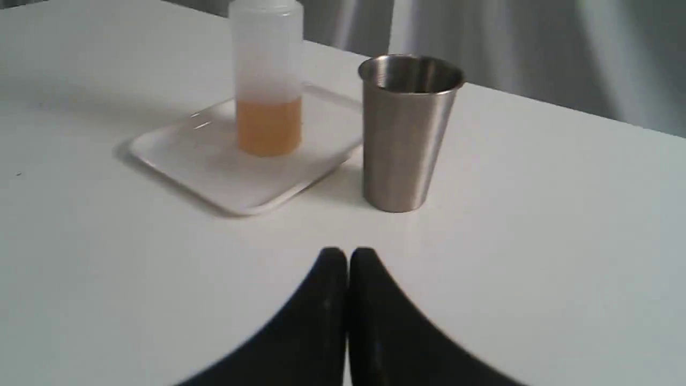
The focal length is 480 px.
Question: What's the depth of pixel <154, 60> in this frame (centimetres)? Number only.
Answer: 71.5

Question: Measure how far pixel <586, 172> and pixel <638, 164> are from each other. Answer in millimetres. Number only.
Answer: 80

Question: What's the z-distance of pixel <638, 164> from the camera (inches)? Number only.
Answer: 22.5

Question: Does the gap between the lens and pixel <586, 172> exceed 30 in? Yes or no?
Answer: no

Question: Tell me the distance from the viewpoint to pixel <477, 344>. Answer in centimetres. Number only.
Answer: 32.6

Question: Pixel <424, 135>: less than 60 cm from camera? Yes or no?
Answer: yes

